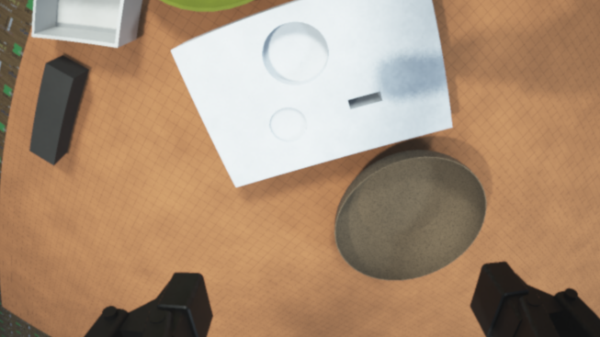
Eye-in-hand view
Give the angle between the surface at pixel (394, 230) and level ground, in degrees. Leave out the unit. 0
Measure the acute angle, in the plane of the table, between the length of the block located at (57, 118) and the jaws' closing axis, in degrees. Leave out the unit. 55
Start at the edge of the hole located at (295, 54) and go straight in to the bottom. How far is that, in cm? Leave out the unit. 1.2
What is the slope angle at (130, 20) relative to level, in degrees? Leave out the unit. 90
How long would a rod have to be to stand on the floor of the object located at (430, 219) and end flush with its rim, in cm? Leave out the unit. 4.9
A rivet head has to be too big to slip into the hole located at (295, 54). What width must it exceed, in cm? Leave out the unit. 5.4
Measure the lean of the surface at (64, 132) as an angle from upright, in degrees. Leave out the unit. 1
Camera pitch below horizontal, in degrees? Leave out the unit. 60
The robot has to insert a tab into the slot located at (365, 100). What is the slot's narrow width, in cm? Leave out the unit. 0.9
